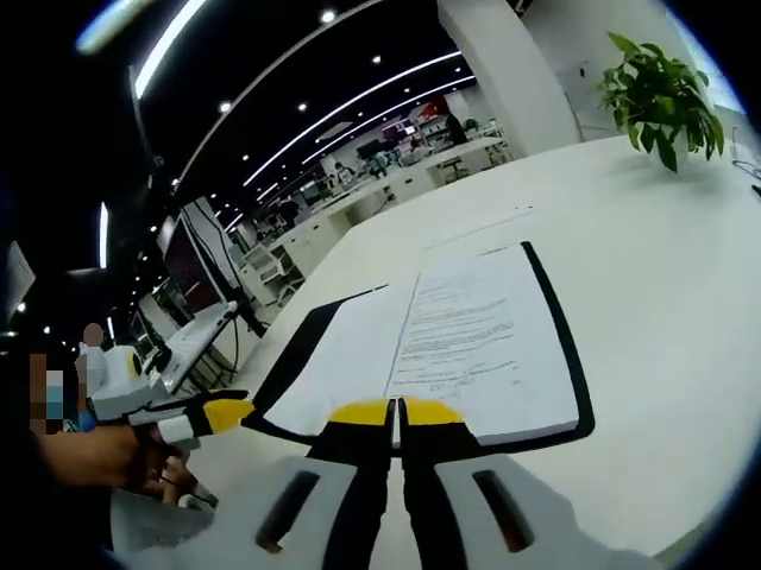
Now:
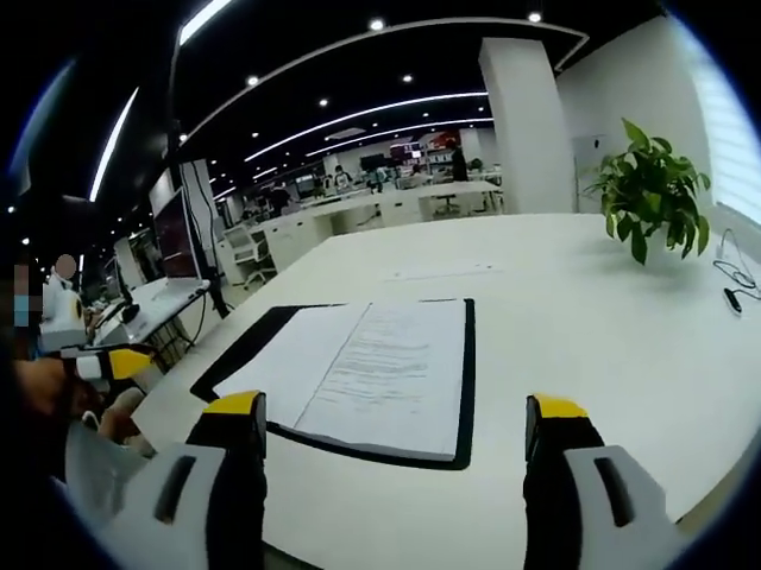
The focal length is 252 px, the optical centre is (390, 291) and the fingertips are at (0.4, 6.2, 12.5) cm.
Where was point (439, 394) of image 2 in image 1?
[537, 352]
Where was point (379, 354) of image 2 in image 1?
[449, 325]
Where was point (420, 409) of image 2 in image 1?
[521, 375]
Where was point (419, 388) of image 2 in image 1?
[510, 352]
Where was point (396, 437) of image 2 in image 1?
[505, 419]
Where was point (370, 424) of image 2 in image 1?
[465, 412]
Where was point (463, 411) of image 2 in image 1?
[570, 363]
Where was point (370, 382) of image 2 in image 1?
[449, 361]
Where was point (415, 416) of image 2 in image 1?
[519, 386]
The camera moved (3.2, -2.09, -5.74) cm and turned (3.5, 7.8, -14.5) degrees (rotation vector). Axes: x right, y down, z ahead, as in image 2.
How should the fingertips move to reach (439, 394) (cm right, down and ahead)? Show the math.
Same point in image 1: (537, 352)
Lens distortion: too large to triangulate
Estimated depth ≈ 26.5 cm
Right of the camera ≈ 5.6 cm
Down from the camera ≈ 11.7 cm
From the fingertips = (right, down, depth) - fingertips = (5.6, 11.7, 26.5) - (0.4, 6.2, 12.5) = (5.2, 5.5, 14.0) cm
Would the fingertips close on that exact spot? no
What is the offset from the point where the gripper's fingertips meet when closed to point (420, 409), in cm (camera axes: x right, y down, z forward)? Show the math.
Same point in image 1: (521, 375)
Lens distortion: too large to triangulate
Estimated depth ≈ 25.2 cm
Right of the camera ≈ 3.3 cm
Down from the camera ≈ 12.8 cm
From the fingertips = (right, down, depth) - fingertips = (3.3, 12.8, 25.2) - (0.4, 6.2, 12.5) = (2.9, 6.6, 12.7) cm
Would the fingertips close on that exact spot? no
